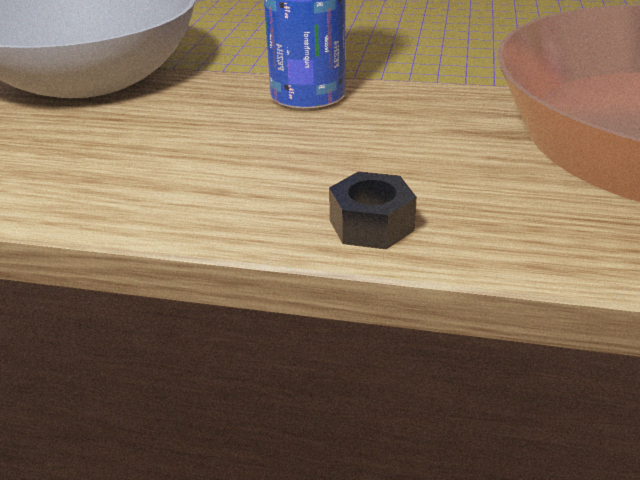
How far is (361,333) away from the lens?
126.2 cm

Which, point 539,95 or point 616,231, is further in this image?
point 539,95

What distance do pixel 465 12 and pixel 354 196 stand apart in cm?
36.2

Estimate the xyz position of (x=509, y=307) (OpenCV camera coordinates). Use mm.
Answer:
(86, 31, 317)

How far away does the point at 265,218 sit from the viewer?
0.368 m

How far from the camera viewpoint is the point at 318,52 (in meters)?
0.450

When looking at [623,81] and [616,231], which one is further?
[623,81]

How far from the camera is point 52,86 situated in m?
0.466

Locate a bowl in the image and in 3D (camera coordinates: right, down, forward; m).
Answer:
(88, 58), at (-0.148, -0.116, 0.446)

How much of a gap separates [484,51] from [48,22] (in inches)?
13.90

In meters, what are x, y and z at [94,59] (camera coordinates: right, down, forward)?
(-0.145, -0.116, 0.449)

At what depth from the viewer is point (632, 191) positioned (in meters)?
0.368

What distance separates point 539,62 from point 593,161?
0.137 m

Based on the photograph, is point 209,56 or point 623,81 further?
point 209,56

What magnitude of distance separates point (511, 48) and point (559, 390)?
82.4 cm

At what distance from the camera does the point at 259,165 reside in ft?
1.363

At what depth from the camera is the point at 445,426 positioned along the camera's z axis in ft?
3.558

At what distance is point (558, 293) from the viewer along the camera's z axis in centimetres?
31.2
